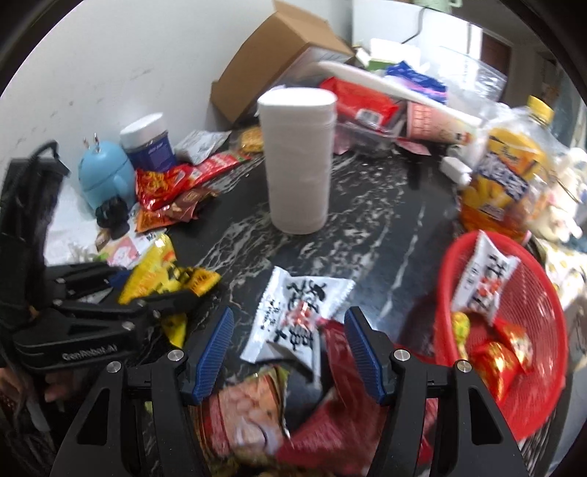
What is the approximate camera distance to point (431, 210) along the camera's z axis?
24.8 cm

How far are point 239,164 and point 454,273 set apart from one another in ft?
1.012

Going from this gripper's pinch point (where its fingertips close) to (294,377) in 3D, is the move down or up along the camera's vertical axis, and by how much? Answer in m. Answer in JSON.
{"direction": "down", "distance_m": 0.053}

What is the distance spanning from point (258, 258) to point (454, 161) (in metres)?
0.364

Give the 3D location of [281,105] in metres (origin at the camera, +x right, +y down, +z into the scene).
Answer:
(-0.005, -0.099, 0.131)

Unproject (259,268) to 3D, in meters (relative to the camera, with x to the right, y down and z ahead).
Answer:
(-0.027, 0.016, 0.202)

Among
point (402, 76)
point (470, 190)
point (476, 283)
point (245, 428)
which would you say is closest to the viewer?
point (245, 428)

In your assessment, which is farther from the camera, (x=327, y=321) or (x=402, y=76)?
(x=402, y=76)

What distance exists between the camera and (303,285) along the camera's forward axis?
0.536 feet

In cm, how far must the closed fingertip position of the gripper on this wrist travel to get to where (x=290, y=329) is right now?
2.0

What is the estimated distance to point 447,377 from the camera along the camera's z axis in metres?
0.061

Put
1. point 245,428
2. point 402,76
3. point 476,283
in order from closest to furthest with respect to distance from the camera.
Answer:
point 245,428 → point 476,283 → point 402,76

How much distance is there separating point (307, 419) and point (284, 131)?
20.2 centimetres

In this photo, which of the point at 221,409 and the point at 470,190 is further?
the point at 470,190

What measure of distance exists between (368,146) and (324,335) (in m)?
0.309

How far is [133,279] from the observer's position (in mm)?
150

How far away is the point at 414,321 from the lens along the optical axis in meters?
0.161

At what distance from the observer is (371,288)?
184 millimetres

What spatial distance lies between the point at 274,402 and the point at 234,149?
34.7 cm

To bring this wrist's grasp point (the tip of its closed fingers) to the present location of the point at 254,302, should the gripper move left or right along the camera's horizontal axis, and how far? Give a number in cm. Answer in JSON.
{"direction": "left", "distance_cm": 3.0}

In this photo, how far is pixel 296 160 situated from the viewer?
166mm

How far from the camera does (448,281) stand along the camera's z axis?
0.117 m

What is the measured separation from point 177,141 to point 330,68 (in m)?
0.307

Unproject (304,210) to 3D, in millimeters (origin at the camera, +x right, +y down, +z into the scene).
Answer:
(14, -37, 206)

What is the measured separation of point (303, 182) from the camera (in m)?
0.181

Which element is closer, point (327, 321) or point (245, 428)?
point (245, 428)

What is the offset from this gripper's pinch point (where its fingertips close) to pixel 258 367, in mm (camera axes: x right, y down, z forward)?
(-23, 48, 17)
